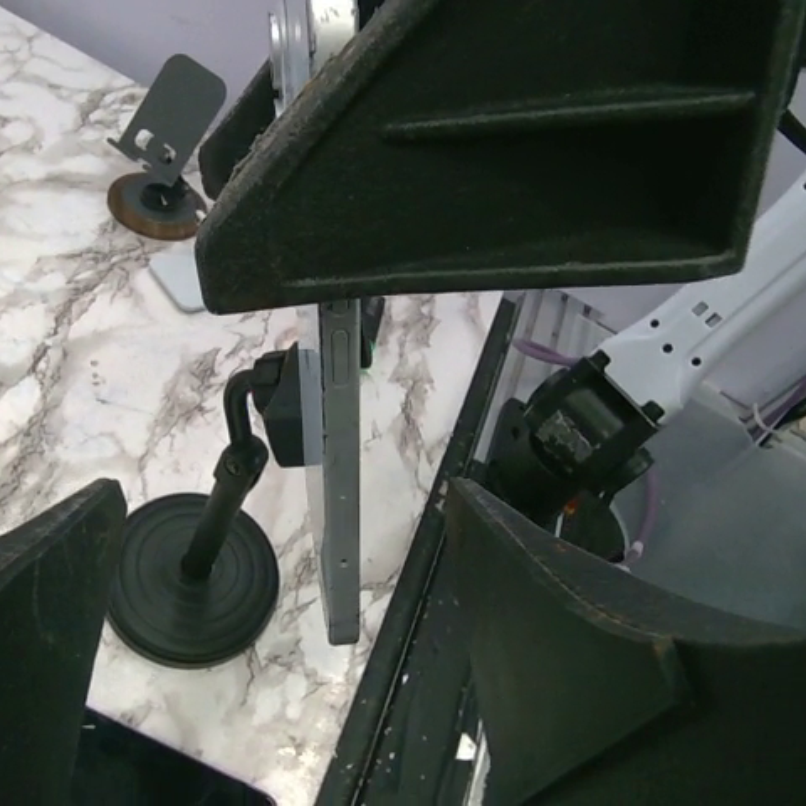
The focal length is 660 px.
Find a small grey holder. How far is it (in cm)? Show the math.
Position in the image: (167, 126)
Edges: (147, 235), (179, 53)
Span in the image = sqrt((179 - 147)^2 + (235 - 53)^2) = 185 px
Physical span ≈ 15.4 cm
Distance = focal length * physical span / span in the image = 660 * 15.4 / 185 = 54.9 cm
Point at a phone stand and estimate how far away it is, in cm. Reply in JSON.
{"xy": [193, 580], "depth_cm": 40.2}
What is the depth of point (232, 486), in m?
0.32
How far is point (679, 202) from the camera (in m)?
0.10
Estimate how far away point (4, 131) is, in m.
0.62
